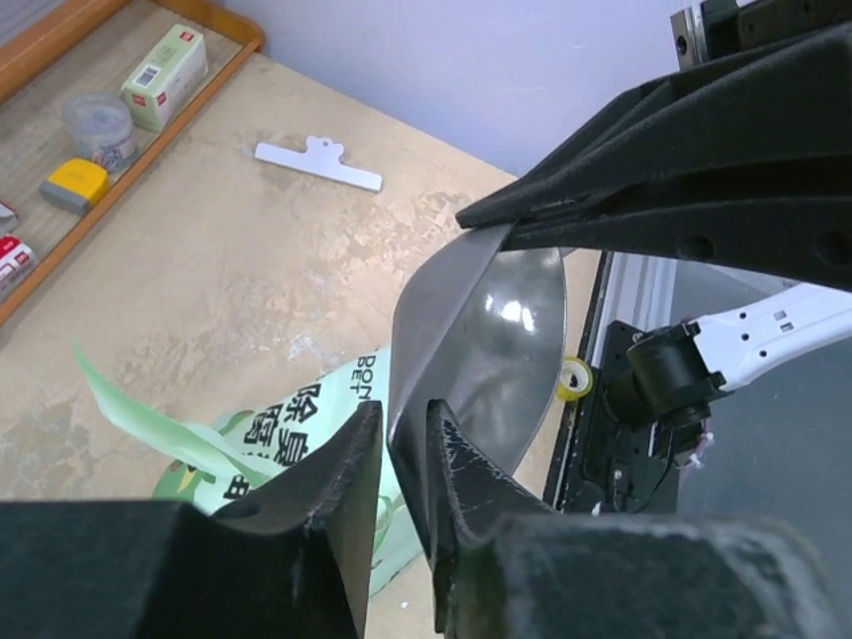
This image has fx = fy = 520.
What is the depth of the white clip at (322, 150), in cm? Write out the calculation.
True span ~ 4.8 cm
Edges: (316, 174), (327, 137)
Span in the image = sqrt((327 - 316)**2 + (174 - 137)**2) = 39 px
Distance = focal length * true span / span in the image = 520 * 4.8 / 39 = 64.0 cm
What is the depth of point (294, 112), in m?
0.647
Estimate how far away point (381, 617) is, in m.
0.435
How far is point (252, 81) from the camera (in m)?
0.650
